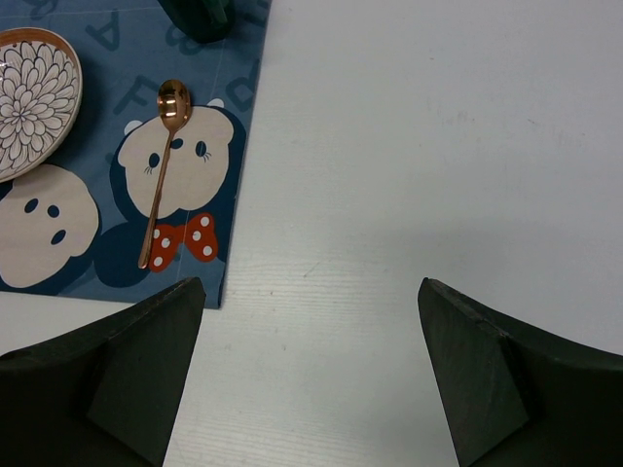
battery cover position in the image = Not in frame.
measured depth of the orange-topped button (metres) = Not in view.
more distant of the spot at pixel (222,56) / the spot at pixel (376,283) = spot at pixel (222,56)
